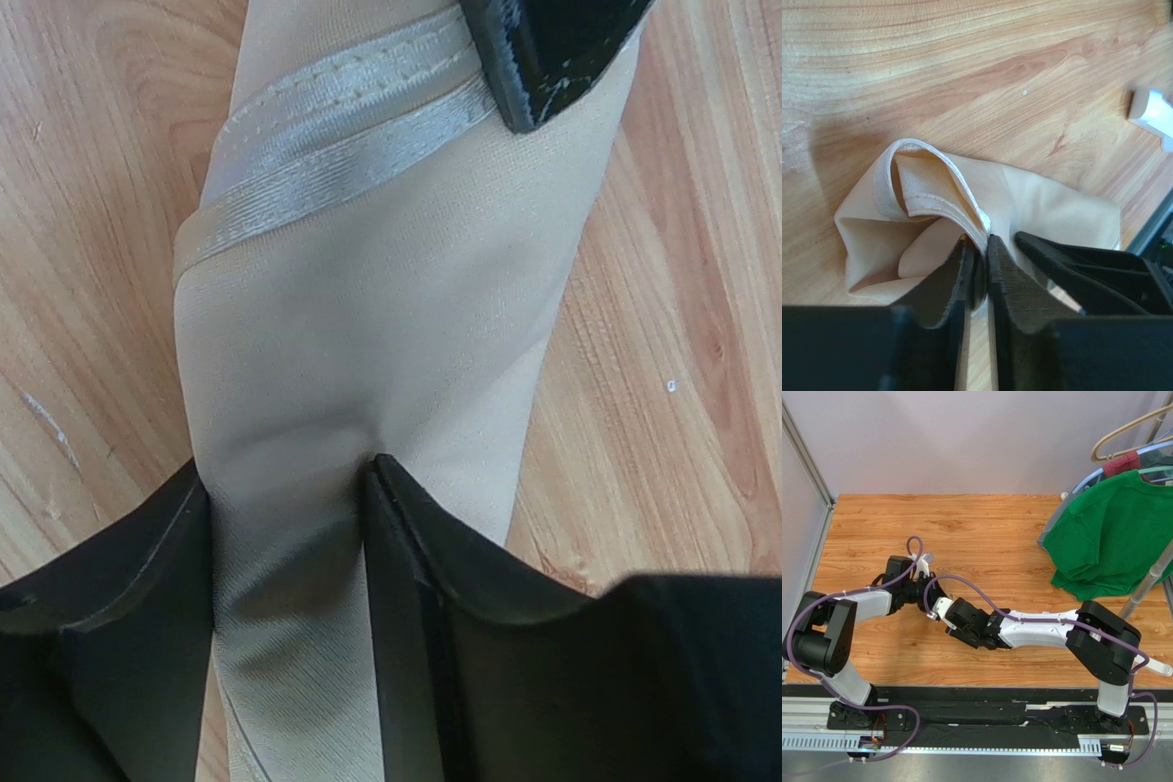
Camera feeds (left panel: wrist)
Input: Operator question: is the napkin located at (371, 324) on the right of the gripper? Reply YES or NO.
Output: YES
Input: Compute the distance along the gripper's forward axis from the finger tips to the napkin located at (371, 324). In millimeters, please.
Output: 11
